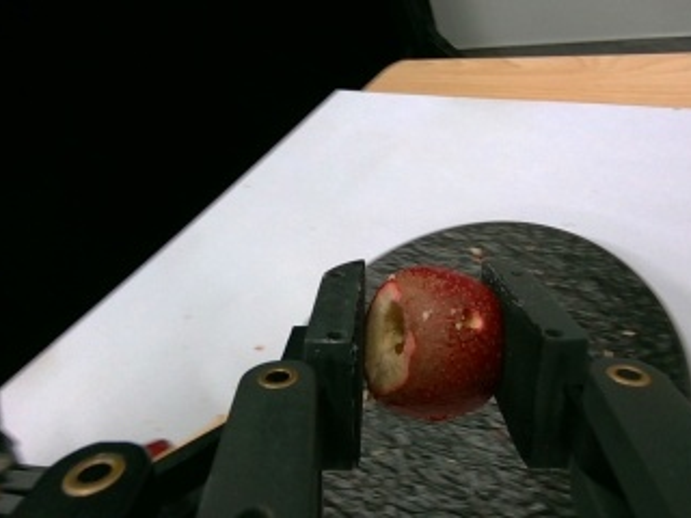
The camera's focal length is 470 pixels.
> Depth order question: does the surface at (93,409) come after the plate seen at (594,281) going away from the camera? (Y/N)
Y.
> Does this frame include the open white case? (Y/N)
N.
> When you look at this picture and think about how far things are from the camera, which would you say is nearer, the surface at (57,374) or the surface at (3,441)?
The surface at (3,441) is in front.
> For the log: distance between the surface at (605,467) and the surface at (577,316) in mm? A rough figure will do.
They're about 175 mm apart.
